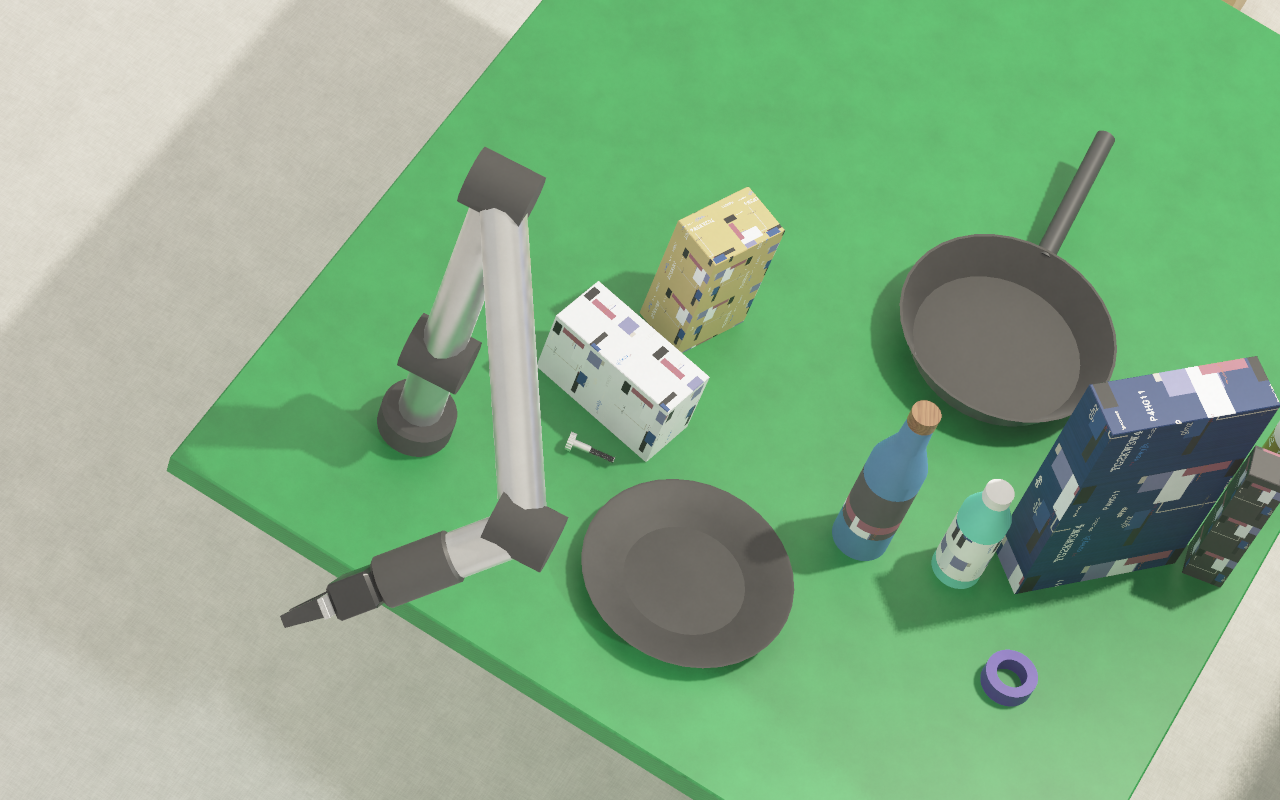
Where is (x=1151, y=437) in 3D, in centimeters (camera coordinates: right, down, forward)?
(49.5, 3.6, 388.2)

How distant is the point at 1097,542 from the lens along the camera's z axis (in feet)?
13.29

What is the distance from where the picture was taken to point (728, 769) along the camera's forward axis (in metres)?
3.90

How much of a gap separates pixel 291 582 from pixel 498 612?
92.4 cm

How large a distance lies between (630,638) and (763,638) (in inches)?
5.39

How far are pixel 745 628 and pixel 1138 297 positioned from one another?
66.3 centimetres

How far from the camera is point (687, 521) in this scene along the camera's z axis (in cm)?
403.9

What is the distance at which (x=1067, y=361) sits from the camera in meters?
4.27

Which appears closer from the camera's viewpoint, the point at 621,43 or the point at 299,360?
the point at 299,360

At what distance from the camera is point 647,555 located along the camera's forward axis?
4007 millimetres

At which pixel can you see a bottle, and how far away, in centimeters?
[974, 535], 400.1 centimeters

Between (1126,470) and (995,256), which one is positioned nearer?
(1126,470)

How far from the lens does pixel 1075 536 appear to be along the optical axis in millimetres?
4020

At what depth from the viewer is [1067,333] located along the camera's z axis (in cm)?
429.2

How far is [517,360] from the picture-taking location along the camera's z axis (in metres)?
3.71

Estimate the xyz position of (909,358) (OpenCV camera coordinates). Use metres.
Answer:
(0.284, -0.044, 4.228)

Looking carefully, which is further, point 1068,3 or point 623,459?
point 1068,3

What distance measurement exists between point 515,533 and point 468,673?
1.12 metres

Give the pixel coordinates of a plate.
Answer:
[687,573]
